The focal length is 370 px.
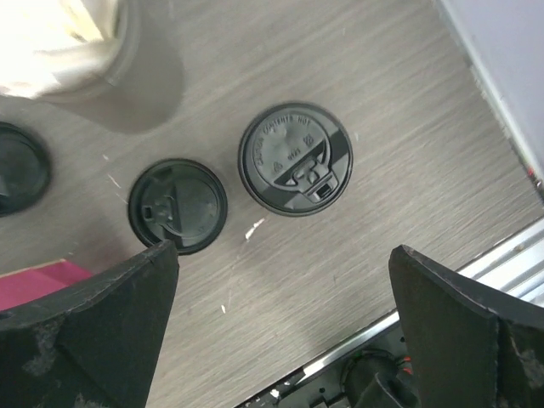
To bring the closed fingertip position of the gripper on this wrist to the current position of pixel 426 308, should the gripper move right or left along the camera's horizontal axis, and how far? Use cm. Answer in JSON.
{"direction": "right", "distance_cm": 4.2}

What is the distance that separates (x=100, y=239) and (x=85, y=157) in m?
0.08

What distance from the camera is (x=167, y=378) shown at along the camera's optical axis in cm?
38.6

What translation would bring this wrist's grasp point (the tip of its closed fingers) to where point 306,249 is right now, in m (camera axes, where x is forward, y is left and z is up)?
(0.235, -0.032, -0.028)

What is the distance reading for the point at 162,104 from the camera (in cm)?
33.7

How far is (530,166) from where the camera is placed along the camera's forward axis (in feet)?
1.35

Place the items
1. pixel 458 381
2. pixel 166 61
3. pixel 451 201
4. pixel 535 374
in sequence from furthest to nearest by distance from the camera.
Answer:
pixel 451 201 > pixel 166 61 > pixel 458 381 > pixel 535 374

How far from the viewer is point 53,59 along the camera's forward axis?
0.19 metres

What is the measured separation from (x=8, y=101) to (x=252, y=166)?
275 mm

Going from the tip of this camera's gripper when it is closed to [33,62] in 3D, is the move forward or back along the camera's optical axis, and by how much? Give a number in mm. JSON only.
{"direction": "forward", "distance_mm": 21}

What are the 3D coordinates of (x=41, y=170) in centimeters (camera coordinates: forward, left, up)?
(37.3, 22.8, 3.3)

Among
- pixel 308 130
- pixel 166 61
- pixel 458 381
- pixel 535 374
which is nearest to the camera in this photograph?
pixel 535 374

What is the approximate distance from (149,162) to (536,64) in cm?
39.5

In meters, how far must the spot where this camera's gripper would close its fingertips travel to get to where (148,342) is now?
0.06

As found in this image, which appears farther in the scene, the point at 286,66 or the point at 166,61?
the point at 286,66

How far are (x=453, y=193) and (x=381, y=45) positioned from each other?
174mm

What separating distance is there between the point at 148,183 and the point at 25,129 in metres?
0.14

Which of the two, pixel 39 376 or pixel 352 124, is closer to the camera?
pixel 39 376

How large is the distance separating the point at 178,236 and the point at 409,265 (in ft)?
0.89

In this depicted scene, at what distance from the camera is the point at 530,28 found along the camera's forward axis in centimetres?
32.5

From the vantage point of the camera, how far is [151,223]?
35.6 centimetres

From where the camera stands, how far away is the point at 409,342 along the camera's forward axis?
0.12 meters

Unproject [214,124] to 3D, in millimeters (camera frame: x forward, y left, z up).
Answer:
(379, 58, 81)

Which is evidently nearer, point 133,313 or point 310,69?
point 133,313

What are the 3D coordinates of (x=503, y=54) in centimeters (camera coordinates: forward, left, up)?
(36.8, -24.1, 15.5)

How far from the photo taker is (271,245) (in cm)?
38.3

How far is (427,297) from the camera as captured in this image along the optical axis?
0.11 meters
